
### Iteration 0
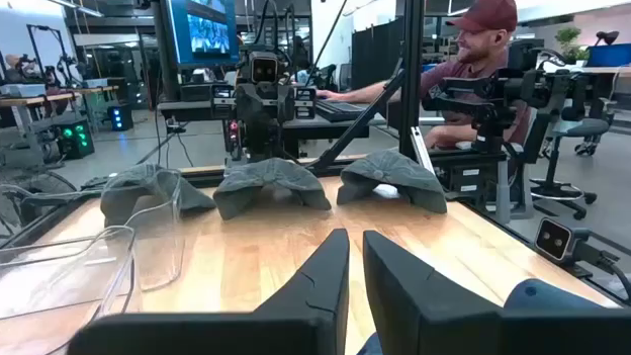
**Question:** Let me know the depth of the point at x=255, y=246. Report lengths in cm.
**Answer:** 48.1 cm

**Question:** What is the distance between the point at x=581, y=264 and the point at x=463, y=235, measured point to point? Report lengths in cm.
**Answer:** 14.4 cm

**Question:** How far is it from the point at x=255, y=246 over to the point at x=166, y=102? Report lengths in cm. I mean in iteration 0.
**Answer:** 88.5 cm


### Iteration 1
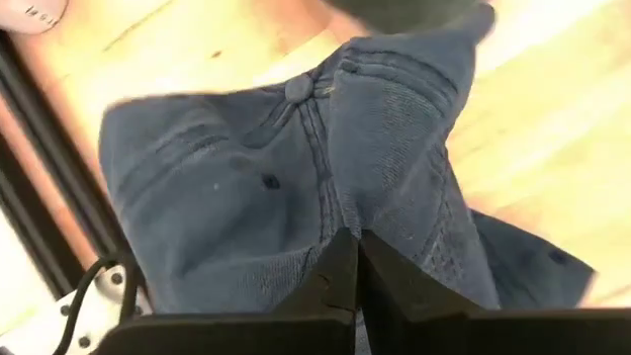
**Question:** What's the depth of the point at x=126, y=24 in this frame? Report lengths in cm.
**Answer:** 27.5 cm

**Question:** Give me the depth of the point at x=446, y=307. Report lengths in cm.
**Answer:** 5.7 cm


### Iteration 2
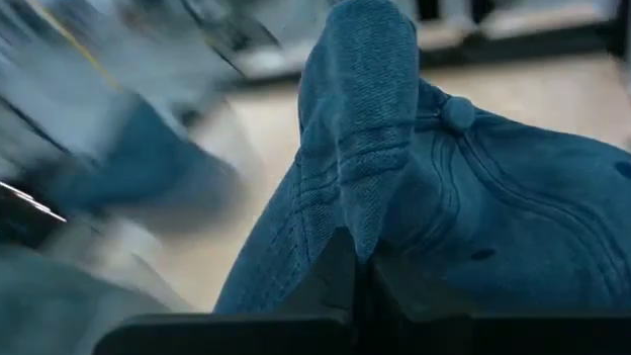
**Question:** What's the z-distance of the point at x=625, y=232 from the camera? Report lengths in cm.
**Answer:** 11.9 cm

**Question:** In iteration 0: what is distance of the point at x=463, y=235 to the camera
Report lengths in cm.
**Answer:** 49.2 cm

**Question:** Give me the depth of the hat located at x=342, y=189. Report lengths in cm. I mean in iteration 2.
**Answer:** 10.1 cm


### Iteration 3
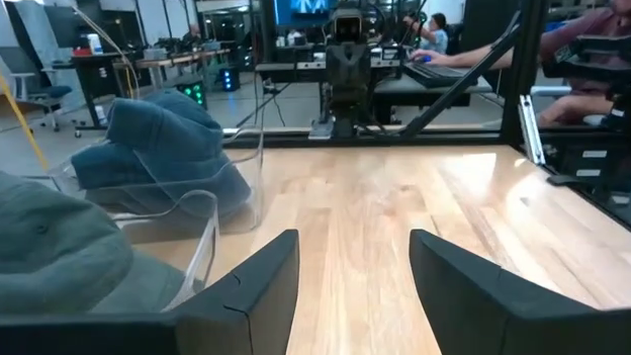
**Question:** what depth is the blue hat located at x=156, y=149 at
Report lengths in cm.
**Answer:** 39.3 cm

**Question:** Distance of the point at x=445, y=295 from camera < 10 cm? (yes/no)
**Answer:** yes

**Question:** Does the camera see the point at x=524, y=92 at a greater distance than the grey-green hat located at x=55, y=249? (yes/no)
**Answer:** yes

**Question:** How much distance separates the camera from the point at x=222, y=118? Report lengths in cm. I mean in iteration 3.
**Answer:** 458.1 cm

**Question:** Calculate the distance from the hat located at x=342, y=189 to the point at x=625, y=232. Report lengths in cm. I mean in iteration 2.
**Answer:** 11.0 cm

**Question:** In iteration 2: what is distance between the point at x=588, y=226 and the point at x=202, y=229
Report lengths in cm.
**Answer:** 42.8 cm

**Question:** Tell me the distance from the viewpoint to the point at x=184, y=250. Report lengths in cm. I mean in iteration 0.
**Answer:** 47.9 cm

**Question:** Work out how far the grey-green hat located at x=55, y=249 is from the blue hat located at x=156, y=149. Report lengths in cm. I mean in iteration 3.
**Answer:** 17.6 cm

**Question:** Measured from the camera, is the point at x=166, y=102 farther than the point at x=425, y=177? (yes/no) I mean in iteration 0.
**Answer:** yes

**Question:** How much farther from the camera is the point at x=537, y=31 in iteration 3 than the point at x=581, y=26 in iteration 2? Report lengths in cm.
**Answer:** 12.0 cm

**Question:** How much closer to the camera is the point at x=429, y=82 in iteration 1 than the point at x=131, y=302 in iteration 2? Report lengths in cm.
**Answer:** 22.0 cm

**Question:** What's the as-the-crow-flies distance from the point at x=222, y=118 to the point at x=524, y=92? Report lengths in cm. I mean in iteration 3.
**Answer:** 432.5 cm

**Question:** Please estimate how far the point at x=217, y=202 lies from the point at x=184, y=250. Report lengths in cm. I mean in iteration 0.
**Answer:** 10.8 cm

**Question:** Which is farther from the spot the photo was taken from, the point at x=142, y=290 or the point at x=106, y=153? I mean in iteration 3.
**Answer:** the point at x=106, y=153

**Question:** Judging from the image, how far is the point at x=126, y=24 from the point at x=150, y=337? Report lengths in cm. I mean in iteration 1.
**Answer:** 31.2 cm

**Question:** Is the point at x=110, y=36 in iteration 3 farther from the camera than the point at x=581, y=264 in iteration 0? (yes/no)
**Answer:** yes

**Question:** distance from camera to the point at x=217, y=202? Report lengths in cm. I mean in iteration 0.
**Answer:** 56.3 cm

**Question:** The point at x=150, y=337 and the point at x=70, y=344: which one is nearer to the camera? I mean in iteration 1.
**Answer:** the point at x=150, y=337

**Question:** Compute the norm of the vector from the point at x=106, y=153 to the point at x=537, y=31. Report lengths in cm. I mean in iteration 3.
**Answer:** 74.8 cm

